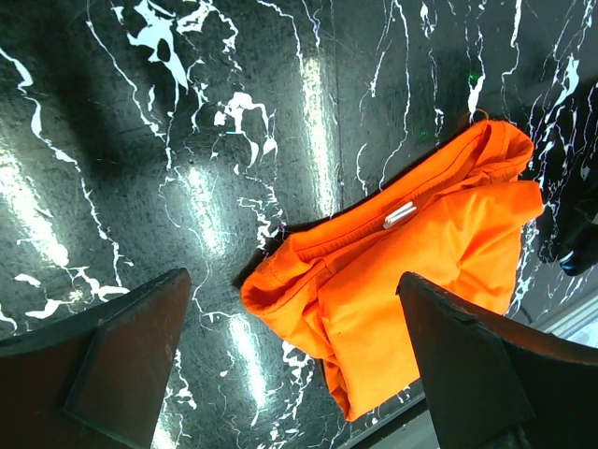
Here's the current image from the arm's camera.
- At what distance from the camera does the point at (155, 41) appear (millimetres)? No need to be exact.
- I'd estimate 169mm.
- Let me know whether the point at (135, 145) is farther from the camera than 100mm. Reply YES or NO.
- YES
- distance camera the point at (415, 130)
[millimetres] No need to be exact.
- Roughly 266mm from the viewpoint.
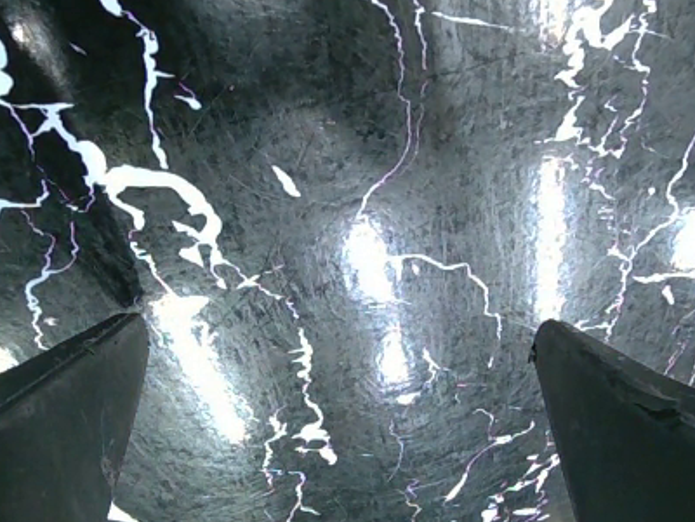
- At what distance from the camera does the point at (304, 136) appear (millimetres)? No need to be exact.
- I'd estimate 138mm.
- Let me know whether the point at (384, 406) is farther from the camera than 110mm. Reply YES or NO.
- YES
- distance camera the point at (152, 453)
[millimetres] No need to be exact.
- Roughly 193mm from the viewpoint.
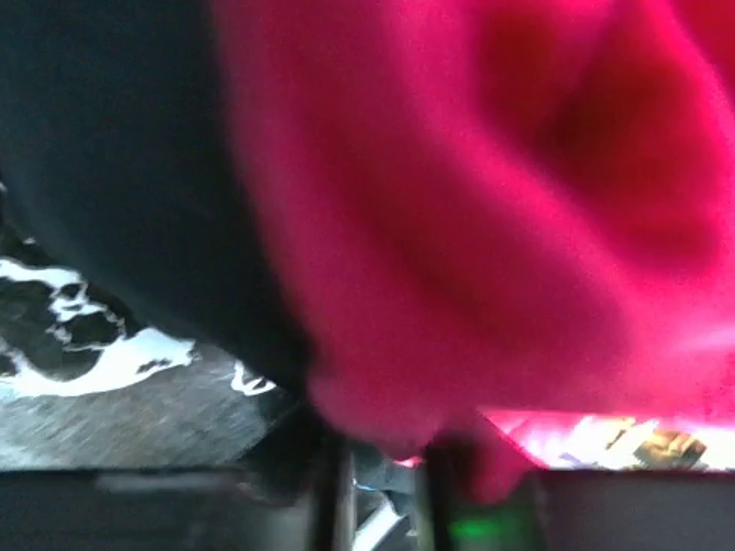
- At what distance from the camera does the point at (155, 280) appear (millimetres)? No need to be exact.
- I'd estimate 78mm.
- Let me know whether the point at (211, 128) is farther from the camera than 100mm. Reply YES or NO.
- NO
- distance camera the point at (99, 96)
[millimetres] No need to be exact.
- Roughly 64mm from the viewpoint.
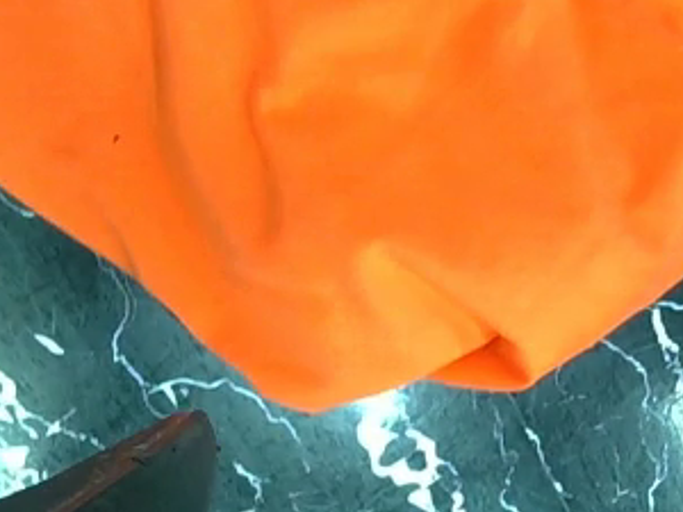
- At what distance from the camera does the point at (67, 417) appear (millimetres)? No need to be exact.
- I'd estimate 308mm.
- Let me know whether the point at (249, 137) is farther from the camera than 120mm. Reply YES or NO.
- YES
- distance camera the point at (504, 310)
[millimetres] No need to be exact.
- Roughly 271mm from the viewpoint.
